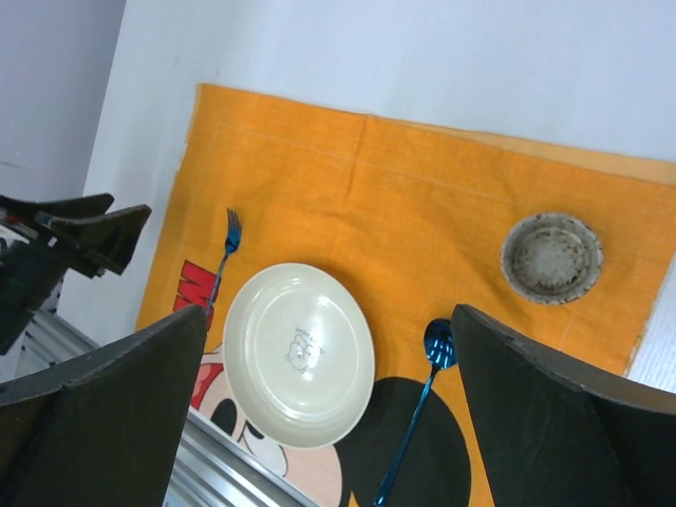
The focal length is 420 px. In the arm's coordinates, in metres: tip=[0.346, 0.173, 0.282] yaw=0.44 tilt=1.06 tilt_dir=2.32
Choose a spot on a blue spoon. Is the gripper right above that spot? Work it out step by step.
Blue spoon: pixel (438, 344)
Where the gripper would land: (469, 306)
Gap right in the picture ≈ -0.025 m
Gap up in the picture ≈ -0.035 m
Picture right, in the arm's axes = (cos(yaw), sin(yaw)) = (cos(0.44), sin(0.44)) = (0.905, 0.426)
Picture up, in the arm's axes = (-sin(yaw), cos(yaw)) = (-0.426, 0.905)
Move = gap right · picture right + gap up · picture up = -0.025 · (0.905, 0.426) + (-0.035) · (-0.426, 0.905) = (-0.008, -0.042) m
Target = tip + move = (0.346, 0.173) + (-0.008, -0.042) = (0.338, 0.131) m
Distance to move = √((-0.008)² + (-0.042)²) = 0.043 m
Lined up (within 0.02 m)? 0.043 ≥ 0.02, so no
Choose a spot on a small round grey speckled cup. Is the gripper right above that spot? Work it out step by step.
Small round grey speckled cup: pixel (550, 257)
Where the gripper would land: (469, 306)
Gap right in the picture ≈ 0.069 m
Gap up in the picture ≈ 0.041 m
Picture right, in the arm's axes = (cos(yaw), sin(yaw)) = (cos(0.44), sin(0.44)) = (0.905, 0.426)
Picture up, in the arm's axes = (-sin(yaw), cos(yaw)) = (-0.426, 0.905)
Move = gap right · picture right + gap up · picture up = 0.069 · (0.905, 0.426) + 0.041 · (-0.426, 0.905) = (0.045, 0.066) m
Target = tip + move = (0.346, 0.173) + (0.045, 0.066) = (0.391, 0.239) m
Distance to move = √(0.045² + 0.066²) = 0.080 m
Lined up (within 0.02 m)? 0.080 ≥ 0.02, so no
